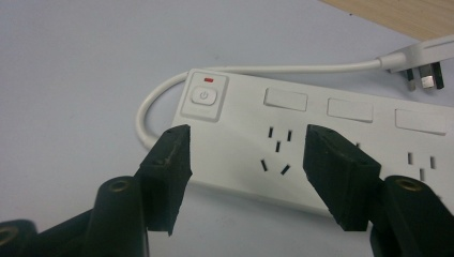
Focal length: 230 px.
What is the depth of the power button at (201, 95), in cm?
17.8
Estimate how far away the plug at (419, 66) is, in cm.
17.8
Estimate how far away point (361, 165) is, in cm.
6.9
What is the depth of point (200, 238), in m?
0.161
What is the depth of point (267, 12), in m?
0.230
